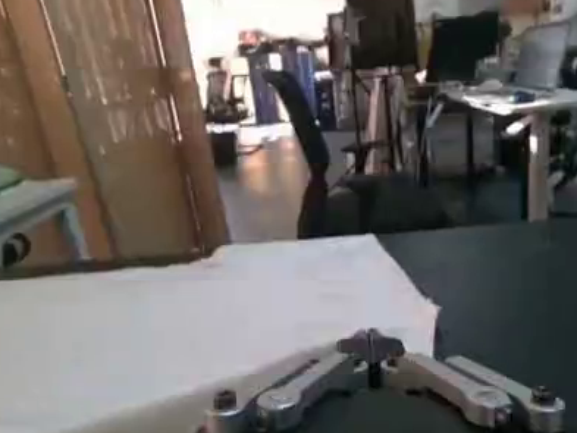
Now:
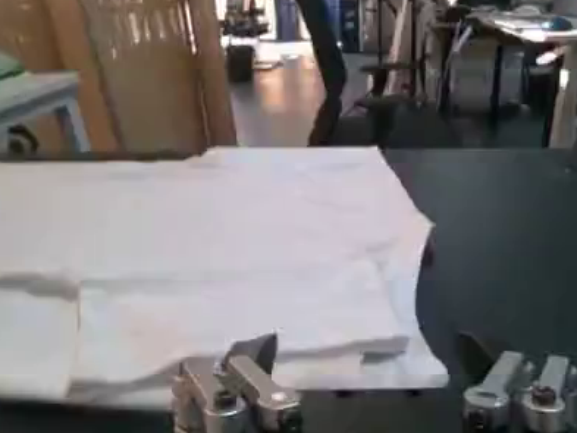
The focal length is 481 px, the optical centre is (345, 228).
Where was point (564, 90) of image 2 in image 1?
[535, 155]
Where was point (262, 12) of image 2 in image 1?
[241, 100]
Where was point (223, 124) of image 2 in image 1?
[213, 211]
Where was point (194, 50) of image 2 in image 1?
[180, 142]
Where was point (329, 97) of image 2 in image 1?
[314, 179]
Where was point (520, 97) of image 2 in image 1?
[494, 159]
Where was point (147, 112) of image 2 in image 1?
[137, 204]
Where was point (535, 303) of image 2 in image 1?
[537, 377]
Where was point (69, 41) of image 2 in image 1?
[60, 144]
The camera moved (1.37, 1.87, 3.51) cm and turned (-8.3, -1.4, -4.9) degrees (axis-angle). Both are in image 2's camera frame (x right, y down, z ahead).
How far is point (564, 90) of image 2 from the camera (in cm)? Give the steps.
In image 1: (535, 155)
Lens distortion: small
Corrected for the turn = (535, 155) rotated by (8.3, 1.4, 4.9) degrees = (564, 99)
Shift in y = 99 − 90 = 9 px, too small to triangulate
Depth by eye ≈ 152.0 cm
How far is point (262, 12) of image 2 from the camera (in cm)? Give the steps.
In image 1: (241, 100)
Lens distortion: small
Corrected for the turn = (241, 100) rotated by (8.3, 1.4, 4.9) degrees = (263, 14)
Shift in y = 14 − 12 = 2 px, too small to triangulate
Depth by eye ≈ 497.2 cm
